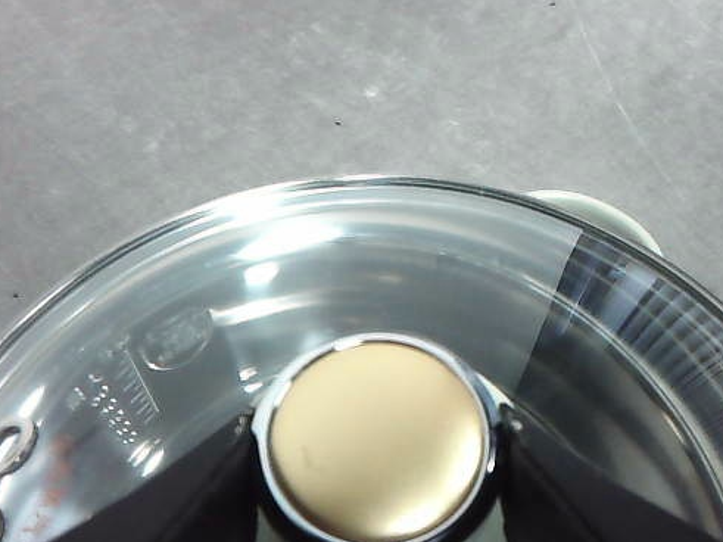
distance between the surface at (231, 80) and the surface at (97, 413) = 34.4 cm.
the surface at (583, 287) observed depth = 18.5 cm.
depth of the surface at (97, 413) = 18.2 cm.
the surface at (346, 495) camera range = 10.4 cm.
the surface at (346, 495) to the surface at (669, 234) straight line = 35.3 cm.
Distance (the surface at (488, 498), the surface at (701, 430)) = 8.5 cm.
